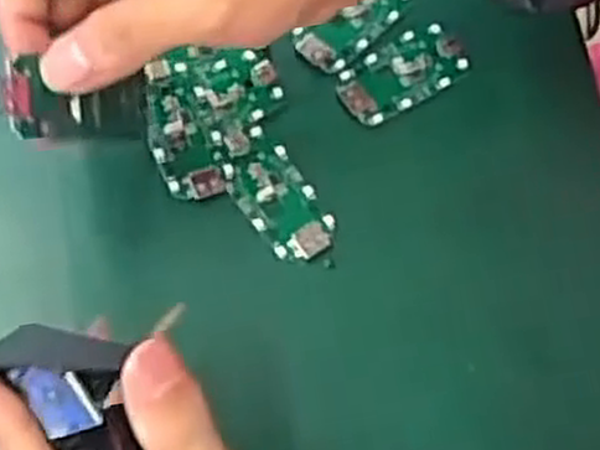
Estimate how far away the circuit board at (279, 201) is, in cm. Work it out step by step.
Edges: (245, 154), (319, 259)
Actual size ≈ 5.5 cm
Apparent size = sqrt((319 - 245)^2 + (259 - 154)^2) = 128 px
Focal length ≈ 970 px
Depth = focal length * actual size / apparent size = 970 * 5.5 / 128 = 41.7 cm
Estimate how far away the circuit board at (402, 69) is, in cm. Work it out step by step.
Edges: (342, 106), (457, 39)
Actual size ≈ 6.1 cm
Apparent size = sqrt((457 - 342)^2 + (106 - 39)^2) = 133 px
Depth = focal length * actual size / apparent size = 970 * 6.1 / 133 = 44.5 cm
